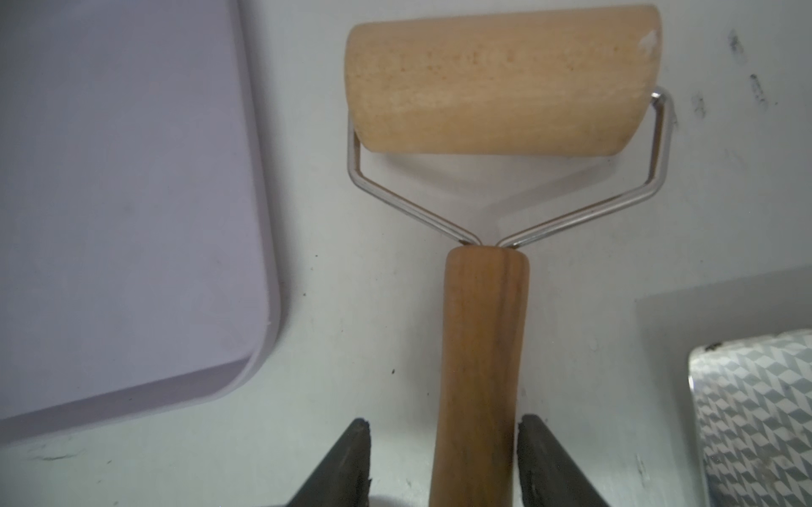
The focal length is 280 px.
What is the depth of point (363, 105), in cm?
9.7
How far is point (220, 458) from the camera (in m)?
0.137
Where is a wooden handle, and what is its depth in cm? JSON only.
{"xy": [486, 412], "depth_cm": 8.5}
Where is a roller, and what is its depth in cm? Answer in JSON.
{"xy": [525, 83], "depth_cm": 8.7}
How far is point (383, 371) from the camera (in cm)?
12.7
